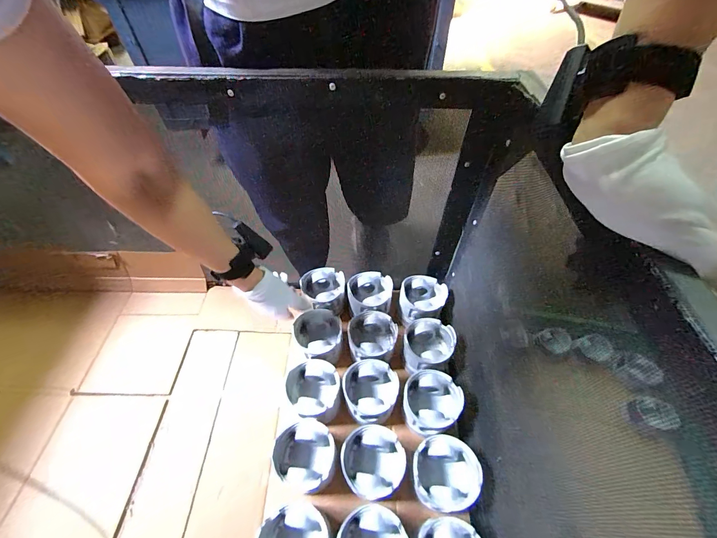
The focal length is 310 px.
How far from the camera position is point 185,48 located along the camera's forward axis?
16.64 inches

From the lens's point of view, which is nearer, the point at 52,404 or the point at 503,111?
the point at 503,111

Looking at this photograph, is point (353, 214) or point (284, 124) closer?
point (284, 124)

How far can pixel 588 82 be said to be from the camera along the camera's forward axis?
0.234 m

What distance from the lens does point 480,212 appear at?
0.512 meters

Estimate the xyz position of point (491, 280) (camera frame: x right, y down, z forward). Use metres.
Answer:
(0.215, 0.019, 0.504)

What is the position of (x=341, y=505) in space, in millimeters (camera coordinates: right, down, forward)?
(-26, 355, 469)

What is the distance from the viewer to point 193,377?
23.49 inches

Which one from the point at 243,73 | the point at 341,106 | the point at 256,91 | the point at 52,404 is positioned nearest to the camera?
the point at 243,73

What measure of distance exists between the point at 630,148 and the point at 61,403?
871 mm

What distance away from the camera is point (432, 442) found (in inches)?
18.78

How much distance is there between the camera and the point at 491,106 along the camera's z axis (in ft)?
1.372

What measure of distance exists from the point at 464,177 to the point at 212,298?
1.947 feet

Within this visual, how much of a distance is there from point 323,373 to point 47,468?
1.487ft

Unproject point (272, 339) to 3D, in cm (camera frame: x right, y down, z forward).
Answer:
(-18.4, 14.9, 66.3)

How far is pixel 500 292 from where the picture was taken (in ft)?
1.566

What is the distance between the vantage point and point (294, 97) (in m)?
0.475

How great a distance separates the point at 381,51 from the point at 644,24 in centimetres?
34.0

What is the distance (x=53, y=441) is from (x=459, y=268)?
0.771 meters

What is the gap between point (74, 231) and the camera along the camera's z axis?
86.6 cm

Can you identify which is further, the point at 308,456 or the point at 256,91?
the point at 308,456

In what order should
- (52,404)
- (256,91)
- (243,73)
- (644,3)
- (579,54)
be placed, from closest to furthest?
(644,3) < (579,54) < (243,73) < (256,91) < (52,404)

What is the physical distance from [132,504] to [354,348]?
41.4 centimetres
